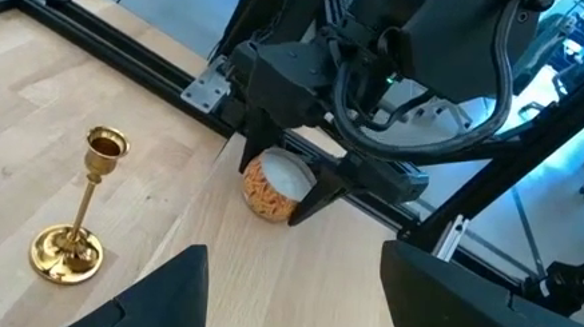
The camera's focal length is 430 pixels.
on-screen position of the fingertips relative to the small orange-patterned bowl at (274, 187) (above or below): below
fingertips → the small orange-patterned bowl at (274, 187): 9.3 in
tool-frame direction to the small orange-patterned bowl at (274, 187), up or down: down
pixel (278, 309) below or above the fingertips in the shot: below
